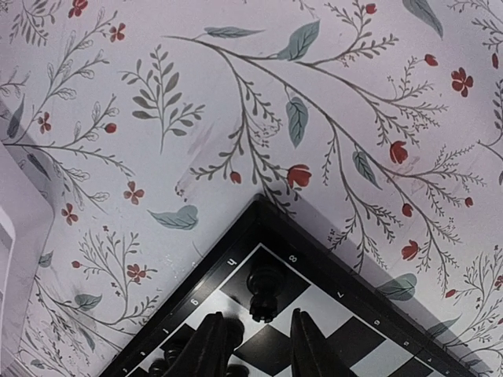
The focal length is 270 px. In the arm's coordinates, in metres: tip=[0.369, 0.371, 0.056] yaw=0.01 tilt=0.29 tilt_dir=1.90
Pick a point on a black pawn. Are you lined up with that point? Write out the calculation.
Black pawn: at (266, 279)
Going straight down, the gripper lands at: (260, 293)
Gap right in the image ≈ 0.003 m
Gap up in the image ≈ 0.007 m
Image right, in the arm's axes = (cos(yaw), sin(yaw)) = (cos(0.01), sin(0.01)) = (1.000, 0.010)
Image up, in the arm's axes = (-sin(yaw), cos(yaw)) = (-0.010, 1.000)
Move = gap right × image right + gap up × image up = 0.003 × (1.000, 0.010) + 0.007 × (-0.010, 1.000) = (0.003, 0.007) m
New position = tip + move = (0.369, 0.371) + (0.003, 0.007) = (0.372, 0.378) m
Length of the move = √(0.003² + 0.007²) = 0.008 m
Lined up (within 0.02 m)? 0.008 < 0.02, so yes
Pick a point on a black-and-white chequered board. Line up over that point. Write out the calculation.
Black-and-white chequered board: at (376, 347)
Going straight down, the gripper lands at: (260, 293)
Gap right in the image ≈ 0.067 m
Gap up in the image ≈ -0.047 m
Image right, in the arm's axes = (cos(yaw), sin(yaw)) = (cos(0.01), sin(0.01)) = (1.000, 0.010)
Image up, in the arm's axes = (-sin(yaw), cos(yaw)) = (-0.010, 1.000)
Move = gap right × image right + gap up × image up = 0.067 × (1.000, 0.010) + (-0.047) × (-0.010, 1.000) = (0.067, -0.046) m
New position = tip + move = (0.369, 0.371) + (0.067, -0.046) = (0.436, 0.325) m
Length of the move = √(0.067² + (-0.046)²) = 0.081 m
Lined up before moving (within 0.02 m)? 0.081 ≥ 0.02, so no
